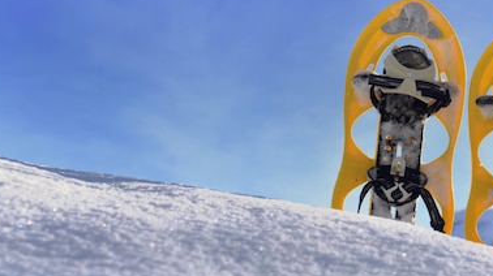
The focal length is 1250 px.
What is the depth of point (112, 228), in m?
1.257
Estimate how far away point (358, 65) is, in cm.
246.3
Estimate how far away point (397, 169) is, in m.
2.353
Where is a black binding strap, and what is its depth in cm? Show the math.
Location: (415, 194)
Edge pixels: (365, 184), (441, 212)
Size in the image = √((441 − 365)² + (212 − 184)²) = 81 px
Actual size ≈ 15.2 cm
Depth = focal length × actual size / size in the image = 1250 × 15.2 / 81 = 234.6 cm
